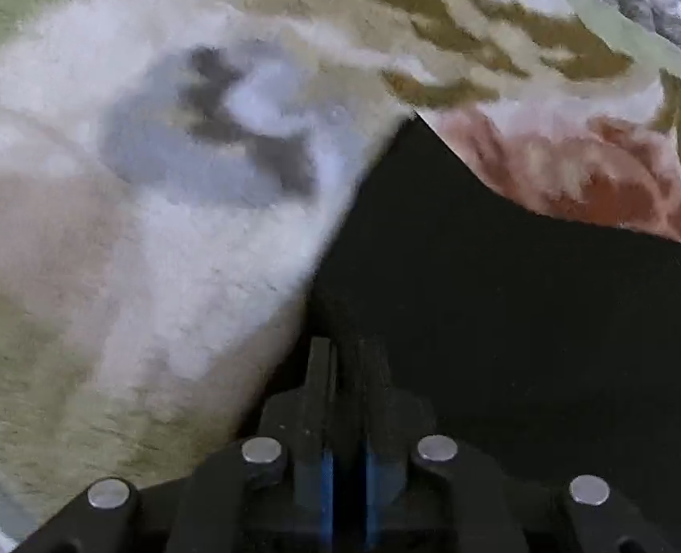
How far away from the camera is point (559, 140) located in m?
0.252

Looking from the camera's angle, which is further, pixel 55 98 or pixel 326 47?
pixel 326 47

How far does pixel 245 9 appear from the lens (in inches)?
7.79

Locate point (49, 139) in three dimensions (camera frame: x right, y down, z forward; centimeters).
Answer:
(-10.4, -4.6, 14.8)

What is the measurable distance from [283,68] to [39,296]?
0.124 meters

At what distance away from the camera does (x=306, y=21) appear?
0.641 ft

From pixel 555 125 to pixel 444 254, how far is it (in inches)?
5.72

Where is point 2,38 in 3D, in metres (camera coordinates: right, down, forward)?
(-0.125, -0.084, 0.134)

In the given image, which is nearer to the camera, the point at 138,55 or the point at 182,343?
the point at 182,343

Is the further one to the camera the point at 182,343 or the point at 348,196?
the point at 348,196

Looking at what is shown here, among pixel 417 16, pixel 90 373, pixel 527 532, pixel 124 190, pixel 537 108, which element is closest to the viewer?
pixel 527 532

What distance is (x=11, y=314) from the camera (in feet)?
0.405

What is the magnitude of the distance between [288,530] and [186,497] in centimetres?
1.6

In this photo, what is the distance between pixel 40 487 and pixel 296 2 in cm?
21.6

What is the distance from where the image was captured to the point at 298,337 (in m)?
0.142

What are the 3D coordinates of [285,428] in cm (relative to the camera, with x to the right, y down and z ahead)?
(-1.0, 2.9, 9.0)

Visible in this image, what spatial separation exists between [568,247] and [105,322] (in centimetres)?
17.5

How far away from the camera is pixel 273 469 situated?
3.03 inches

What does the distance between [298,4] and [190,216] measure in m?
0.123

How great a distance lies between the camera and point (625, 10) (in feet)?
1.205

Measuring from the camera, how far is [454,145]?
21.1 cm

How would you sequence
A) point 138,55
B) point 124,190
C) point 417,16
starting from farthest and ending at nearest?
point 417,16 → point 138,55 → point 124,190

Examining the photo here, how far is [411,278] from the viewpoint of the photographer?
165mm
